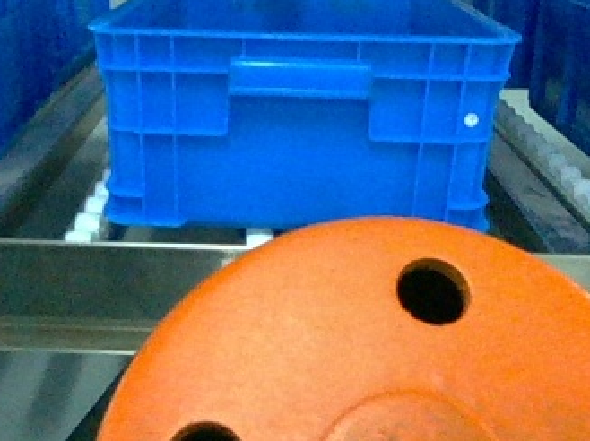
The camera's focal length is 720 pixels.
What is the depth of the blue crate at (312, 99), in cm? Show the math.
True span: about 29.1 cm
Edges: (108, 99), (495, 99)
Apparent span = 495 - 108 = 387 px
Depth = focal length * true span / apparent span = 720 * 29.1 / 387 = 54.1 cm
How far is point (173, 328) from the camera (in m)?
0.08
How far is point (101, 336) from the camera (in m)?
0.56
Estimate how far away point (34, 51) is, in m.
0.88
